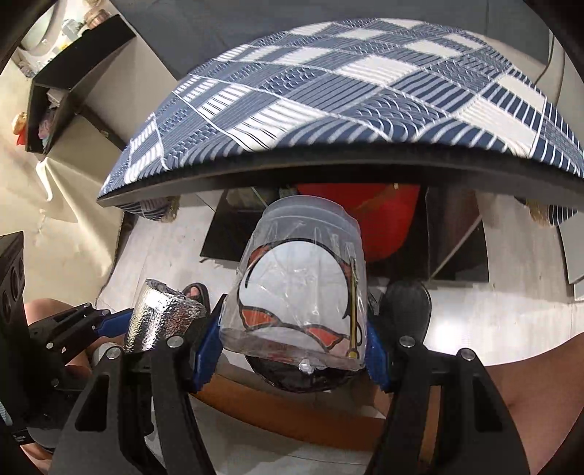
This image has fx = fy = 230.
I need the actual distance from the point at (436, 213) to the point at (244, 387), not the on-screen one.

47.7cm

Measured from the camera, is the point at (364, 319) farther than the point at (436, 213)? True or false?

False

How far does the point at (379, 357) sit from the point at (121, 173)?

42.6cm

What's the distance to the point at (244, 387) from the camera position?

31.8cm

